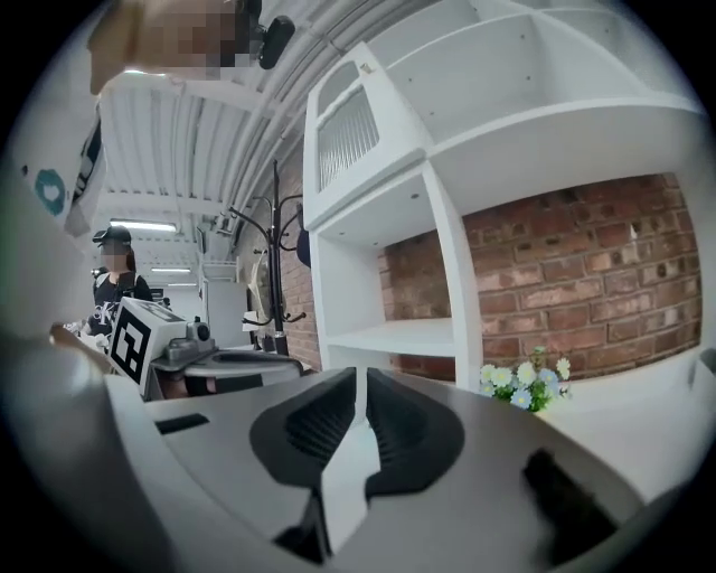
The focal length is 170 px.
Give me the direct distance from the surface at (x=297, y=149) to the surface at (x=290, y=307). 137.0 cm
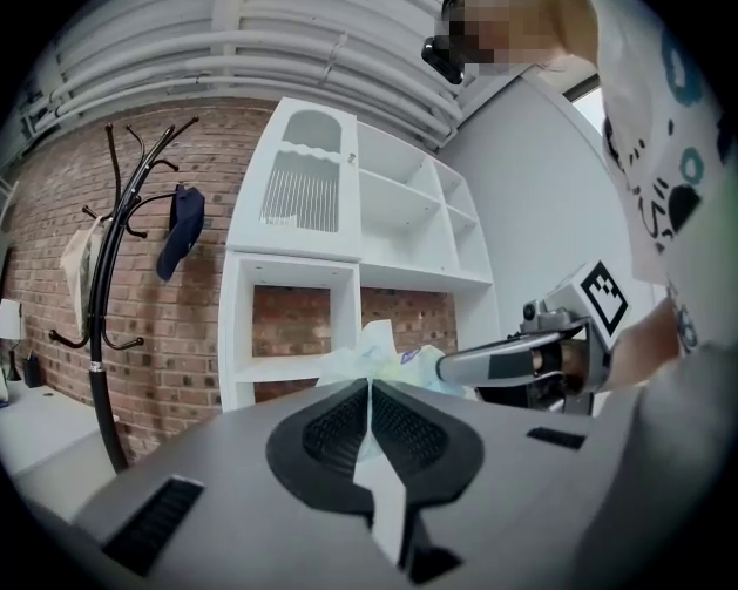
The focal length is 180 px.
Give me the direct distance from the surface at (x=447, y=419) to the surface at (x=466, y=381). 8.3 cm
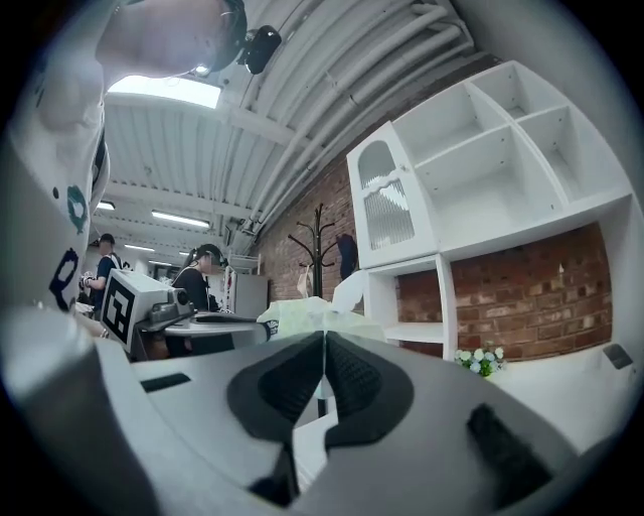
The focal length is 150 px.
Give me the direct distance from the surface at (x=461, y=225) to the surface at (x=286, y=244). 199.8 cm
